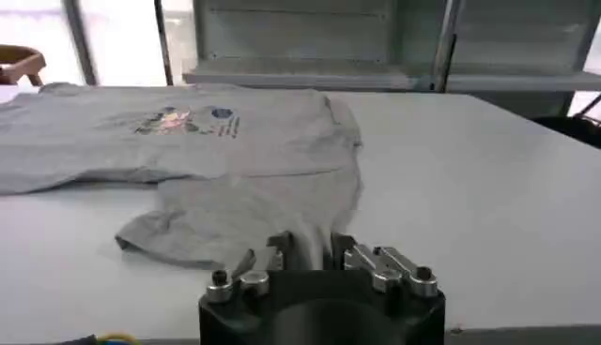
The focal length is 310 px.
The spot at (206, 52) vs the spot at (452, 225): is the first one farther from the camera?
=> Yes
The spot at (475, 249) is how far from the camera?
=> Approximately 22.8 centimetres.
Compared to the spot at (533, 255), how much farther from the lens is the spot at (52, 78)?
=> Something like 155.8 centimetres.
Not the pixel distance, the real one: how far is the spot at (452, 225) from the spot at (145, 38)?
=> About 188.1 centimetres.
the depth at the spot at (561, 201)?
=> Maybe 28.8 centimetres.
